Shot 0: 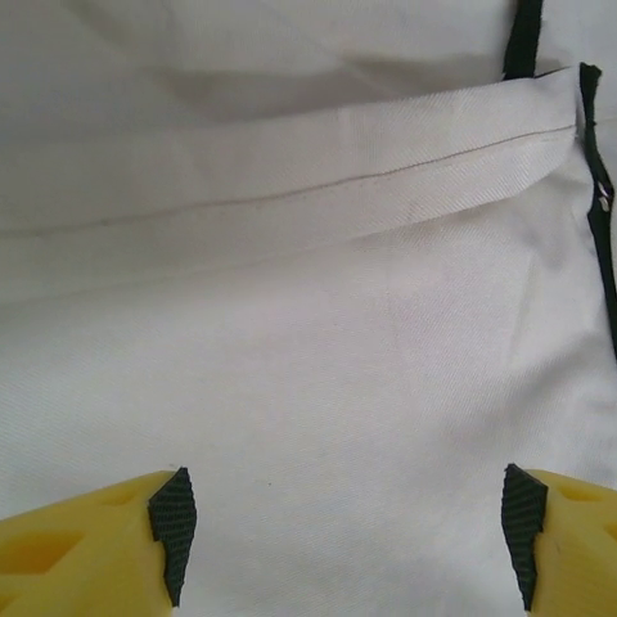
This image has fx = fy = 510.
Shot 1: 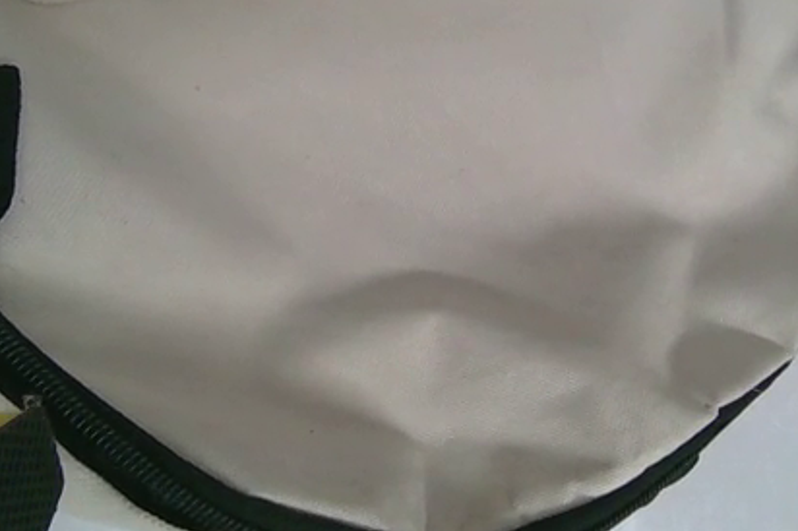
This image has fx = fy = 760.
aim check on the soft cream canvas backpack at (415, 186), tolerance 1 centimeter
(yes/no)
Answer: No.
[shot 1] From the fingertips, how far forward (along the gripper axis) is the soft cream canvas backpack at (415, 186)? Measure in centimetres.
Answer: About 11.8 centimeters.
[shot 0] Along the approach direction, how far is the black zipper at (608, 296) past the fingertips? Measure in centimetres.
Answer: About 12.8 centimeters.
